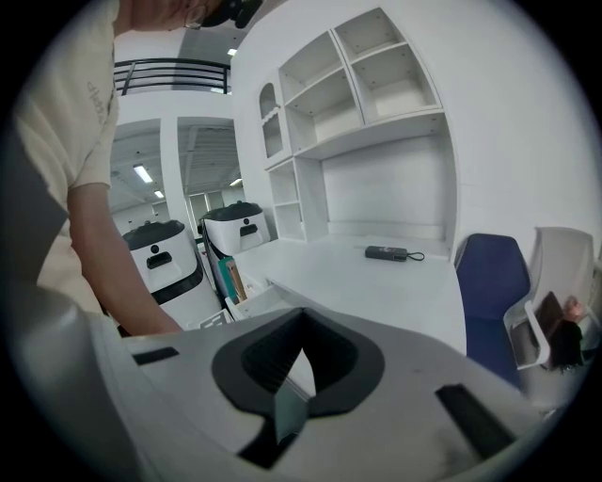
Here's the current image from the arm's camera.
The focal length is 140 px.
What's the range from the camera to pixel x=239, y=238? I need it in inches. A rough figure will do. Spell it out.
Forty-five inches.

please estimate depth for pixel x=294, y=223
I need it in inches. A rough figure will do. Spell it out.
Forty-five inches.

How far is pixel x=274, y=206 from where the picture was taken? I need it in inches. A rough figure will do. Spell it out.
Thirty-nine inches.

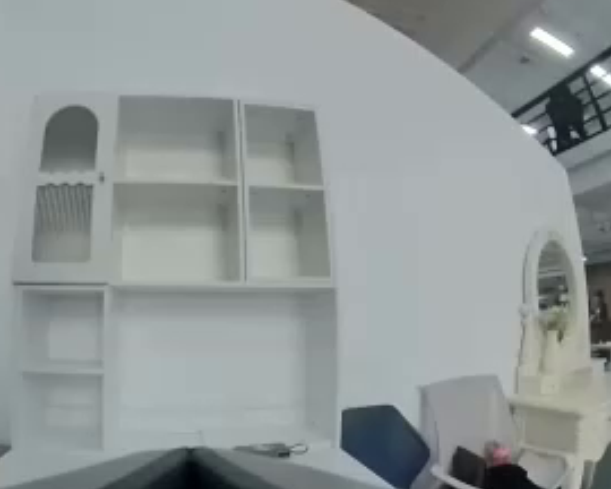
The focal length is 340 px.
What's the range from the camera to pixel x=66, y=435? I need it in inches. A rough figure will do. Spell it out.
Thirty-two inches.

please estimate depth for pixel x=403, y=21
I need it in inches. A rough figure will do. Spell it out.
One hundred forty-five inches.

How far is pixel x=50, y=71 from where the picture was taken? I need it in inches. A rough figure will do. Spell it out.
Forty-five inches.

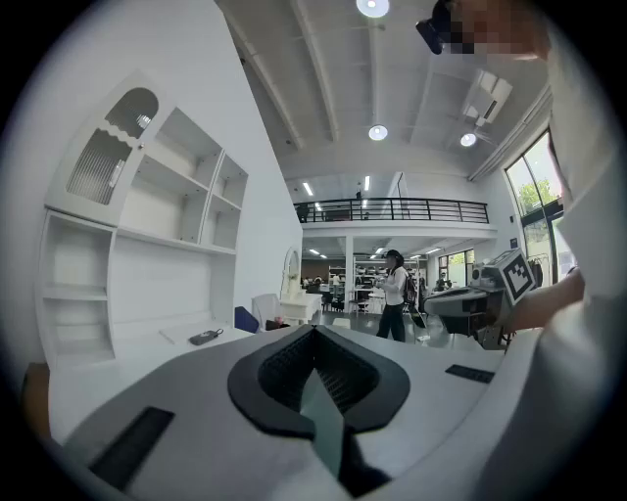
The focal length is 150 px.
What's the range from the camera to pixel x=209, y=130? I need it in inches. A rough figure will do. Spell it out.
Thirty-two inches.

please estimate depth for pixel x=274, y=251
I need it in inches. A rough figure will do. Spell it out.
Seventy-eight inches.

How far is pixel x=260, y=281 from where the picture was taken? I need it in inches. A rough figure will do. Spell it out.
Sixty-five inches.

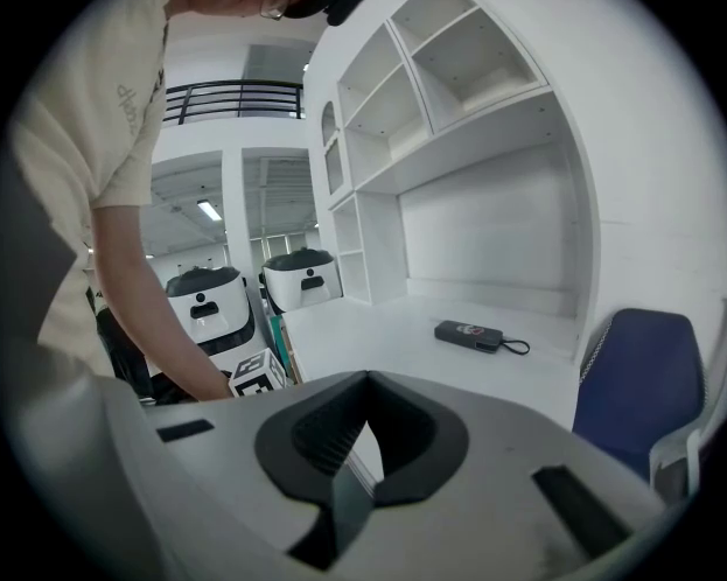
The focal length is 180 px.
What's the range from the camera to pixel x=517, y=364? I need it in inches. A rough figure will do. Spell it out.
Eleven inches.

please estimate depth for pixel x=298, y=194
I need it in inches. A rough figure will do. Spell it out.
One hundred thirty-six inches.

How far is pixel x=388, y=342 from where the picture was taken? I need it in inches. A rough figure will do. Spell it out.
Nineteen inches.

